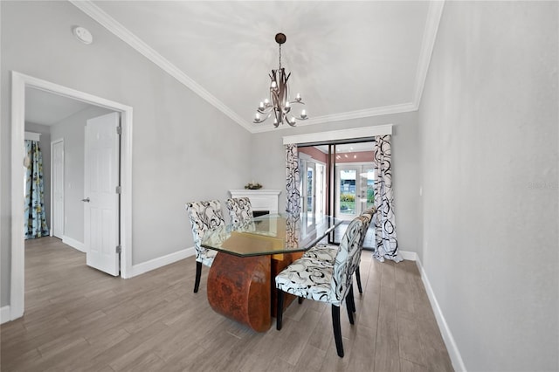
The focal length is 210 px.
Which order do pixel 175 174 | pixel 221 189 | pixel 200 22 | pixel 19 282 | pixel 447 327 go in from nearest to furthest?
pixel 447 327 → pixel 19 282 → pixel 200 22 → pixel 175 174 → pixel 221 189

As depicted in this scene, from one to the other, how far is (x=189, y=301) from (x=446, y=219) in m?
2.56

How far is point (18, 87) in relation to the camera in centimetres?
189

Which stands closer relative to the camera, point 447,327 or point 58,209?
point 447,327

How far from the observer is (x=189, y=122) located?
3.53m

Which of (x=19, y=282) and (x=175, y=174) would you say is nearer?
(x=19, y=282)

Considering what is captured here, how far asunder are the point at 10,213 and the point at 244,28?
3.01 metres

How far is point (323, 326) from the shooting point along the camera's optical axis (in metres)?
1.84

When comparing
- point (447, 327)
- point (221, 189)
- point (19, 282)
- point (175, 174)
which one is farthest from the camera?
point (221, 189)

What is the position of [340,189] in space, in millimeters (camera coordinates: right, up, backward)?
(1301, -66, -4418)

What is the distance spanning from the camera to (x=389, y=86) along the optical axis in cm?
307

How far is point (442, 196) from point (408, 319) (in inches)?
46.1

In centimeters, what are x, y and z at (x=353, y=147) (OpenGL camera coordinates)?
(149, 78, -416)

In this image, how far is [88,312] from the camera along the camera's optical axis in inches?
79.1

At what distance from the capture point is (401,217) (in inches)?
137

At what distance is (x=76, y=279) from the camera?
2.66m

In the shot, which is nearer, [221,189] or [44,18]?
[44,18]

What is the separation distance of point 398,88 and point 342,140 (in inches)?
46.7

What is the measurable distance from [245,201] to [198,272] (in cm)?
129

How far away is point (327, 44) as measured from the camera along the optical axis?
8.32 ft

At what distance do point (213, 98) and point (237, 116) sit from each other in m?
0.69

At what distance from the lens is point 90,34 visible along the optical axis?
235cm

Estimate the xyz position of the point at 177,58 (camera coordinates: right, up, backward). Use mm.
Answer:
(-1490, 1861, -3018)
